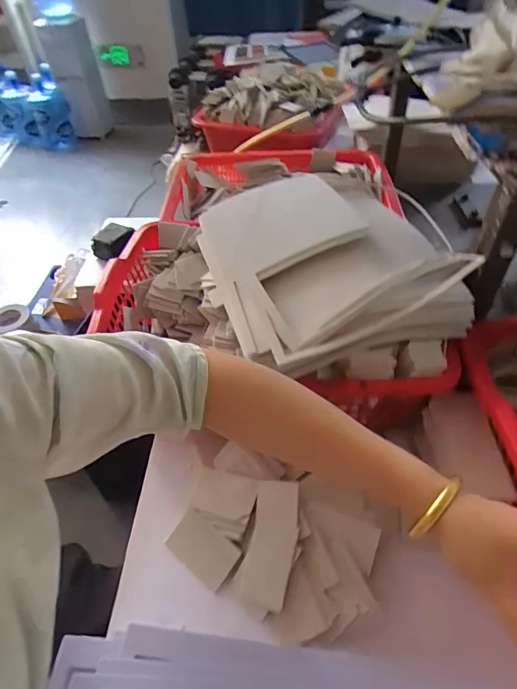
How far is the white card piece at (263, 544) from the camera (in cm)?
50.4
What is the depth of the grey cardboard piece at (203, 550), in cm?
52.5
